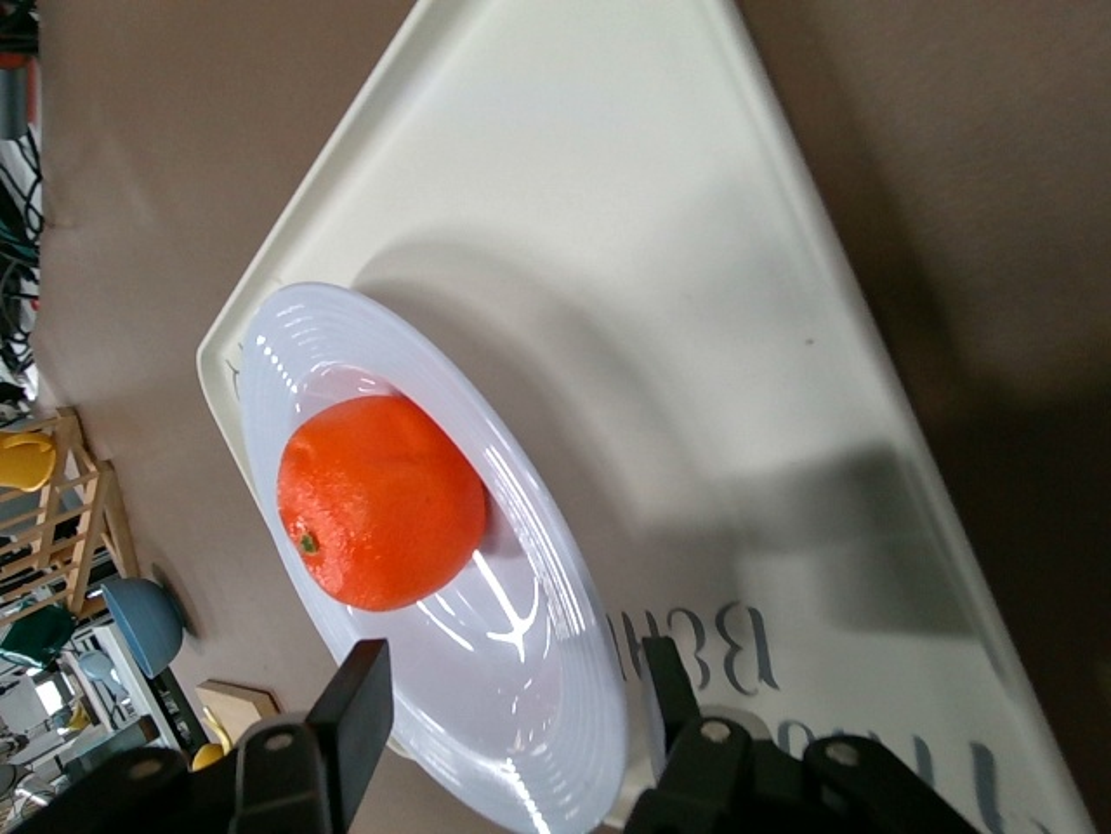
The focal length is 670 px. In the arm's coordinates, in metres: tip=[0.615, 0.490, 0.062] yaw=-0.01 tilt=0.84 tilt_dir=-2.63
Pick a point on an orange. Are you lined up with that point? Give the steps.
Orange: pixel (379, 496)
Going straight down, the gripper lands at: (572, 619)
Gap right in the picture ≈ -0.068 m
Gap up in the picture ≈ 0.013 m
Picture right, in the arm's axes = (cos(yaw), sin(yaw)) = (cos(-0.01), sin(-0.01)) = (1.000, -0.010)
Picture up, in the arm's axes = (-sin(yaw), cos(yaw)) = (0.010, 1.000)
Move = gap right × picture right + gap up × picture up = -0.068 × (1.000, -0.010) + 0.013 × (0.010, 1.000) = (-0.068, 0.014) m
New position = tip + move = (0.615, 0.490) + (-0.068, 0.014) = (0.547, 0.504) m
Length of the move = √((-0.068)² + 0.014²) = 0.069 m
Lined up (within 0.02 m)? 0.069 ≥ 0.02, so no
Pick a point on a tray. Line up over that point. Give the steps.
Tray: pixel (568, 186)
Going straight down, the gripper lands at: (572, 619)
Gap right in the picture ≈ -0.034 m
Gap up in the picture ≈ 0.101 m
Picture right, in the arm's axes = (cos(yaw), sin(yaw)) = (cos(-0.01), sin(-0.01)) = (1.000, -0.010)
Picture up, in the arm's axes = (-sin(yaw), cos(yaw)) = (0.010, 1.000)
Move = gap right × picture right + gap up × picture up = -0.034 × (1.000, -0.010) + 0.101 × (0.010, 1.000) = (-0.033, 0.101) m
New position = tip + move = (0.615, 0.490) + (-0.033, 0.101) = (0.582, 0.591) m
Length of the move = √((-0.033)² + 0.101²) = 0.106 m
Lined up already (within 0.02 m)? 0.106 ≥ 0.02, so no
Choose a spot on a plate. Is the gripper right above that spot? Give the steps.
Plate: pixel (507, 676)
Going straight down, the gripper lands at: (572, 619)
Gap right in the picture ≈ -0.052 m
Gap up in the picture ≈ -0.081 m
Picture right, in the arm's axes = (cos(yaw), sin(yaw)) = (cos(-0.01), sin(-0.01)) = (1.000, -0.010)
Picture up, in the arm's axes = (-sin(yaw), cos(yaw)) = (0.010, 1.000)
Move = gap right × picture right + gap up × picture up = -0.052 × (1.000, -0.010) + (-0.081) × (0.010, 1.000) = (-0.053, -0.080) m
New position = tip + move = (0.615, 0.490) + (-0.053, -0.080) = (0.562, 0.410) m
Length of the move = √((-0.053)² + (-0.080)²) = 0.096 m
Lined up (within 0.02 m)? 0.096 ≥ 0.02, so no
